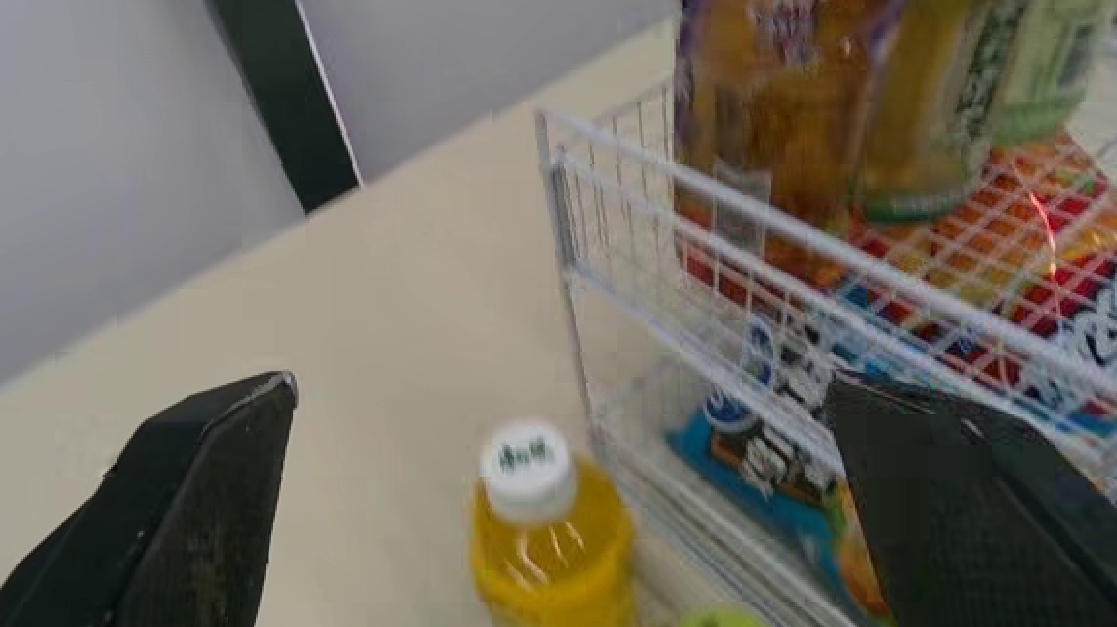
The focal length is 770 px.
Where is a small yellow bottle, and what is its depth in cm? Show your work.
Pixel: (551, 540)
Endpoints: (474, 574), (630, 560)
Span in pixels = sqrt((630 - 474)**2 + (574 - 560)**2) = 157 px
Physical span ~ 5.3 cm
Distance = focal length * physical span / span in pixels = 770 * 5.3 / 157 = 26.0 cm
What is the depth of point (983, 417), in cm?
7.6
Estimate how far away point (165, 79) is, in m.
0.66
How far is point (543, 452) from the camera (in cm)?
23.8
